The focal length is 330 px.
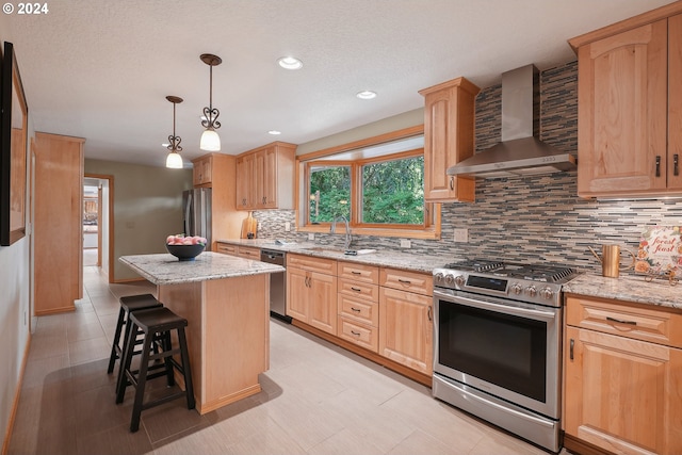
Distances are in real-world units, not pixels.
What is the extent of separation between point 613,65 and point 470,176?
3.49ft

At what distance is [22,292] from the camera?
2.90 m

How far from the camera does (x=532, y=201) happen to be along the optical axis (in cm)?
249

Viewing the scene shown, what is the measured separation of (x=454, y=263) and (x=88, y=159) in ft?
22.3

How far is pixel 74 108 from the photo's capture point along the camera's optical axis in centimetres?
331

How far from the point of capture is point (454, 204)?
9.78ft

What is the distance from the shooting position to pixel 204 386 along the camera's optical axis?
214 centimetres

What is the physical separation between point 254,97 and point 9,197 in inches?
78.0

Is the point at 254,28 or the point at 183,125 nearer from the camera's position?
the point at 254,28

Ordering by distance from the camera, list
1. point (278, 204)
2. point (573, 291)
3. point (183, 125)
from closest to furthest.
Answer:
point (573, 291)
point (183, 125)
point (278, 204)

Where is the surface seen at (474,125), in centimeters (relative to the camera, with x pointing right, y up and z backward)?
(113, 87, -283)

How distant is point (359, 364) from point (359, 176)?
2.26m

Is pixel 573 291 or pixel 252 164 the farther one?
pixel 252 164

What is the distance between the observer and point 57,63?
236 centimetres

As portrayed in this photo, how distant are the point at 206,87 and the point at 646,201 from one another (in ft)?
10.7

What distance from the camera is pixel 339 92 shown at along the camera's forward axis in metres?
2.86

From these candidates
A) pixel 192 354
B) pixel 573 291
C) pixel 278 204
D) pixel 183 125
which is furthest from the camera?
pixel 278 204

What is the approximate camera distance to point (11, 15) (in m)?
1.81

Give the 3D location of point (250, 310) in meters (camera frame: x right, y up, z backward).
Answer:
(-0.64, -0.59, -2.37)

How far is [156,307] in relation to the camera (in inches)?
98.8

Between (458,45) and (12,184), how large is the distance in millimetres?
2522

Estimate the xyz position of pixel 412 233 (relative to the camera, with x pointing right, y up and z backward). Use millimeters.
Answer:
(712, -63, -3299)

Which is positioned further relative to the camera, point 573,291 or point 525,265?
point 525,265
